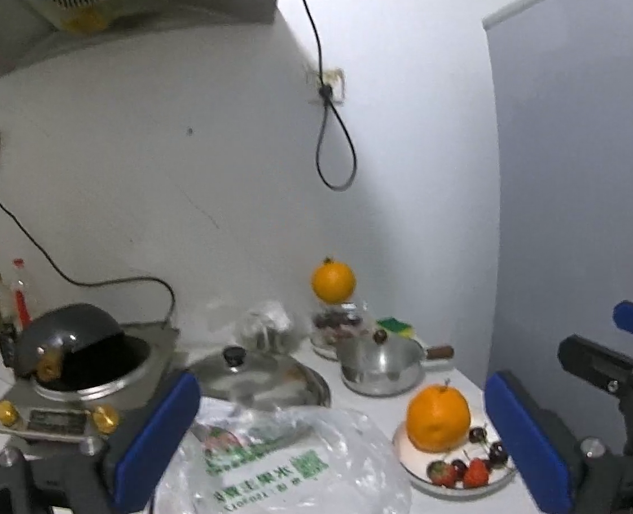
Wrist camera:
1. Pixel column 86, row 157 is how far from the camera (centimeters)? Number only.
71.4
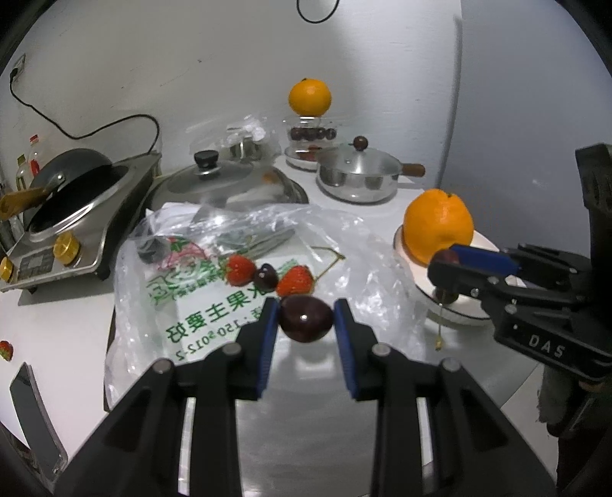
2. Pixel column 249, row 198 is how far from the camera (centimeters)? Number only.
32.5
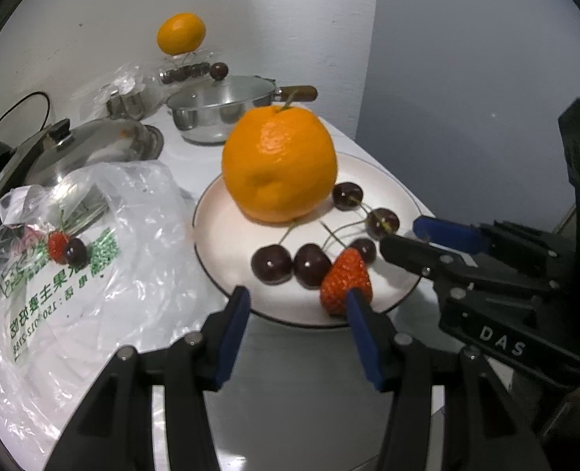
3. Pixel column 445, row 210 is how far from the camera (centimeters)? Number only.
37.7
